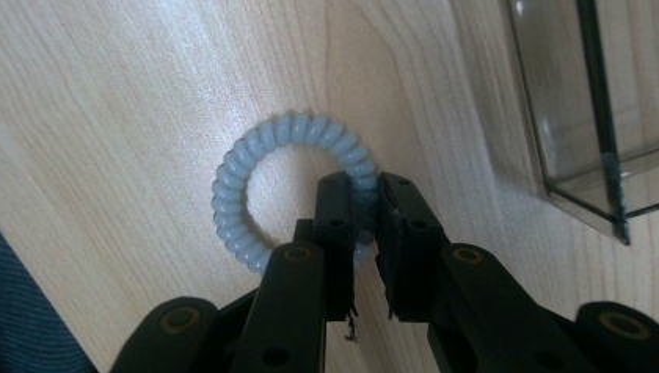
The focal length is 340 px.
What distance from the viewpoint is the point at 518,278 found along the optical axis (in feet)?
0.393

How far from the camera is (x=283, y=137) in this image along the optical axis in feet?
0.331

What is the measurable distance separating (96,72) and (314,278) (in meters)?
0.087

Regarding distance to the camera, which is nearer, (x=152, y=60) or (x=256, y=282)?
(x=152, y=60)

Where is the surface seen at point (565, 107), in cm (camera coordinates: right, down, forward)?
(6.9, -2.3, 9.9)

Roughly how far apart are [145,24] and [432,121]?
0.086 meters

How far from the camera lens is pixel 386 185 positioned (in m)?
0.092

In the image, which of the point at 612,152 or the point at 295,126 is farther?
the point at 295,126

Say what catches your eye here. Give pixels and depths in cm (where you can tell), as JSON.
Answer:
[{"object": "box", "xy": [578, 140], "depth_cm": 10.1}, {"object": "hair tie", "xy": [264, 182]}]

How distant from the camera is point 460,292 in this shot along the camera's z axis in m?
0.061

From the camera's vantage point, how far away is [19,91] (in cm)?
9.8

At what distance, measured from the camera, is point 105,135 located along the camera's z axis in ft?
0.334

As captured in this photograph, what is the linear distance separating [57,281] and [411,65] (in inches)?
5.39

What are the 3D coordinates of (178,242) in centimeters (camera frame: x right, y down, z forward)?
(-5.0, 1.9, 11.3)

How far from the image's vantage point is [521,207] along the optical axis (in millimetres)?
112

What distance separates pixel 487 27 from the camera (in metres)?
0.095

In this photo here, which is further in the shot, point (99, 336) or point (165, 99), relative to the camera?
point (99, 336)

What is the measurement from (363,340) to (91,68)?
4.94 inches
